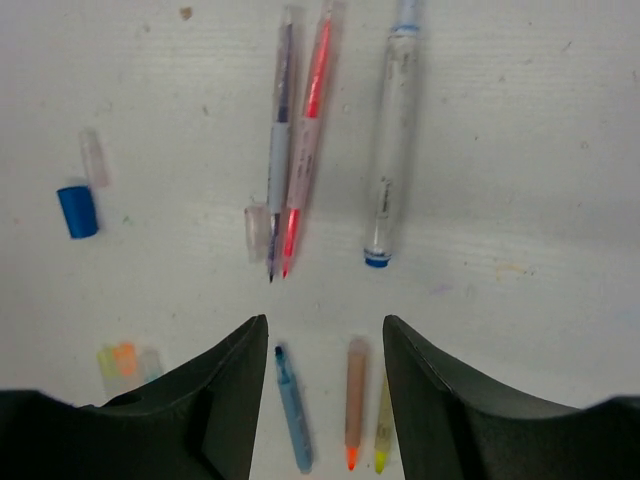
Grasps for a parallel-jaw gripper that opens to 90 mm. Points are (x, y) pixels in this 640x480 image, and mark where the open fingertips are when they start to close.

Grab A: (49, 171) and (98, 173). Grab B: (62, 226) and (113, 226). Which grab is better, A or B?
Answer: B

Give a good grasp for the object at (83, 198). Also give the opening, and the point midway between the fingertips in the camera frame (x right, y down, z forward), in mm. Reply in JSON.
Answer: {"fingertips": [[58, 209], [106, 210]], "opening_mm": 35, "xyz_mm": [-154, -23, 244]}

